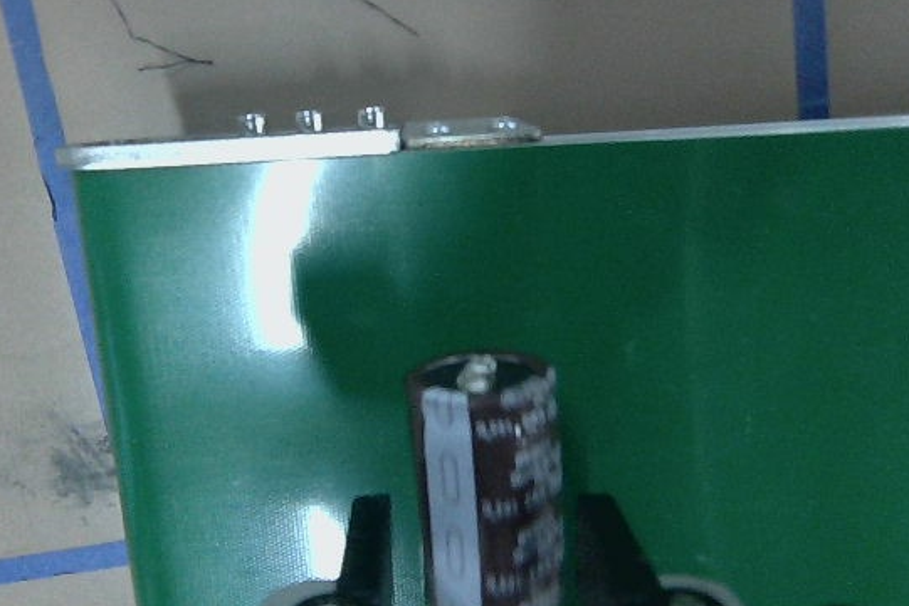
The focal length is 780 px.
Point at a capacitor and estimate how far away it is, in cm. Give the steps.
Position in the image: (481, 407)
Opposite edges: (421, 501), (560, 490)
Size in the image = sqrt((560 - 421)**2 + (501 - 490)**2) = 139 px
Real size ~ 3.0 cm
Depth = focal length * real size / size in the image = 780 * 3.0 / 139 = 16.8 cm
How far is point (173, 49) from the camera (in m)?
0.25
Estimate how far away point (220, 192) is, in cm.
18.6
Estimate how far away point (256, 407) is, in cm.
19.8
